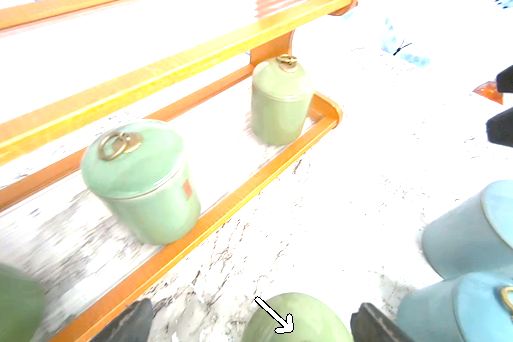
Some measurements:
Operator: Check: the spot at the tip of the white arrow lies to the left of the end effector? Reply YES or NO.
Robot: NO
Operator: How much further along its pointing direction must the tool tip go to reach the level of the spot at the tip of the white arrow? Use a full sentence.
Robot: In the gripper's forward direction, the gap from the tips to the spot at the tip of the white arrow measures 0.023 m.
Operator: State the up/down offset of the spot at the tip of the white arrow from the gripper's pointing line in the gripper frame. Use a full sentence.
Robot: For the arm to point straight at the spot at the tip of the white arrow, its up/down shift in the gripper's own frame is 0.049 m down.
